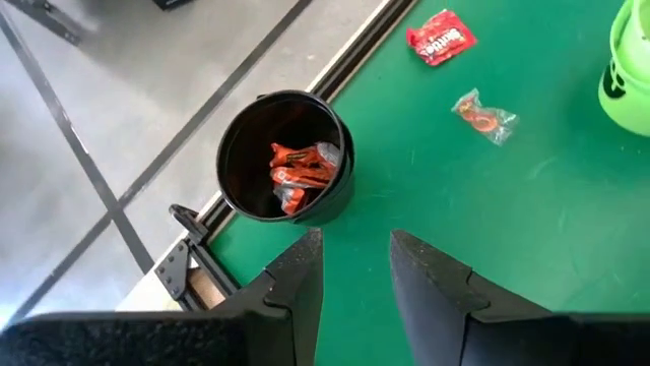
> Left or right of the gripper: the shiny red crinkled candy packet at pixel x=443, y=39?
Right.
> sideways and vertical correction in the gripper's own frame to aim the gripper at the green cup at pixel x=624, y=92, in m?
Right: 0.276 metres / up: 0.034 metres.
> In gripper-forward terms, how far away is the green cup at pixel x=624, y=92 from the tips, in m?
0.232 metres.
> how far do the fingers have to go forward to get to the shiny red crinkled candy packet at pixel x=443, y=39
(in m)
0.387 metres.
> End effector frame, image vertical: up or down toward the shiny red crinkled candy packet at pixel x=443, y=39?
Up.
